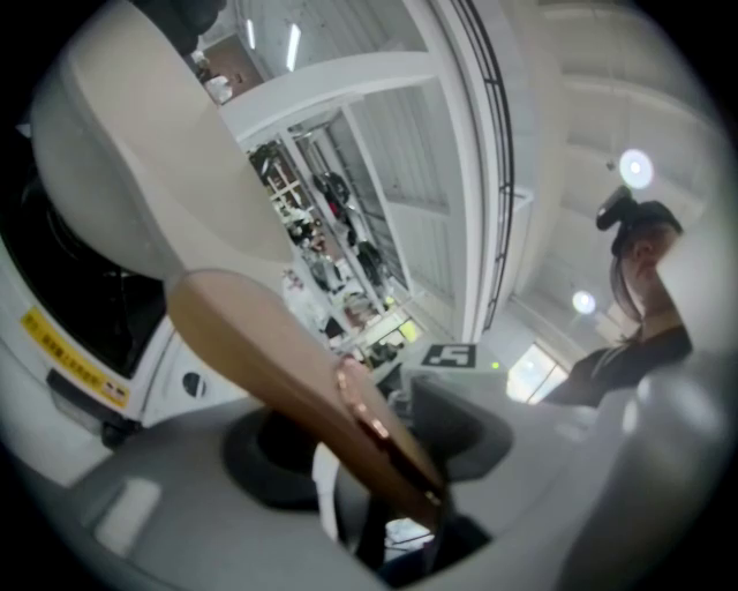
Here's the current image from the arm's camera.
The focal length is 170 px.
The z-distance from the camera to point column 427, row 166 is 178 cm.
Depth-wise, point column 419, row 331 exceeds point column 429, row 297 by 100 cm.
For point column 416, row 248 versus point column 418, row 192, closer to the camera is point column 418, row 192.
